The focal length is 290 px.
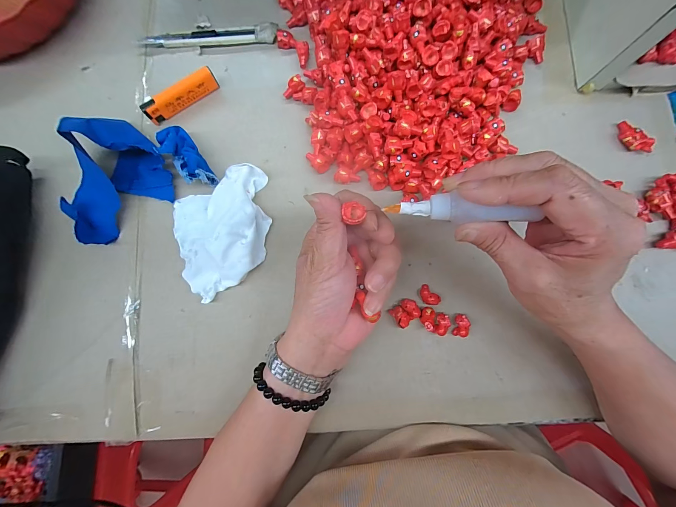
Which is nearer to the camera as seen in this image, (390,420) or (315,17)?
(390,420)

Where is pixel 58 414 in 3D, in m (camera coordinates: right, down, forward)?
(-0.277, 0.160, 0.286)

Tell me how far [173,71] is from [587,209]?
40.3 cm

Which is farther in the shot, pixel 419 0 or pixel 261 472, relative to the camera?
pixel 419 0

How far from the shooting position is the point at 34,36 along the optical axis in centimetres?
31.0

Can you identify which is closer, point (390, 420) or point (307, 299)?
point (307, 299)

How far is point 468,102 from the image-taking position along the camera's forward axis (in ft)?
0.915

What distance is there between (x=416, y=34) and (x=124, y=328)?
1.332 ft

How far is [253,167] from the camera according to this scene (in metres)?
0.288

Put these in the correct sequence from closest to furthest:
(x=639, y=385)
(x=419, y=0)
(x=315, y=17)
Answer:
(x=639, y=385), (x=419, y=0), (x=315, y=17)

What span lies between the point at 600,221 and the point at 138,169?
37.7 cm

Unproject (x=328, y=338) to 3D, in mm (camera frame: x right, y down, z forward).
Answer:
(-7, 62, 211)

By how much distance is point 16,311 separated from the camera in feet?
0.962

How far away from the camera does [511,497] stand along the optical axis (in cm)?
19.5

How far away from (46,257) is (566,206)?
0.449m

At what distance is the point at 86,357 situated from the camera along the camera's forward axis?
28.4 cm

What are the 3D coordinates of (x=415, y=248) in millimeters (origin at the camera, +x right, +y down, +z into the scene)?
(76, -5, 284)

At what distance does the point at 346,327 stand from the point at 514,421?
0.202m

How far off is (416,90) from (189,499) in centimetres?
41.8

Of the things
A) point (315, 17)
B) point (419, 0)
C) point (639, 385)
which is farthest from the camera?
point (315, 17)

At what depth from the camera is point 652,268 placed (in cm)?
27.3

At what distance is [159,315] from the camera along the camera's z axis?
285 mm

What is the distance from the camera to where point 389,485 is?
214 millimetres
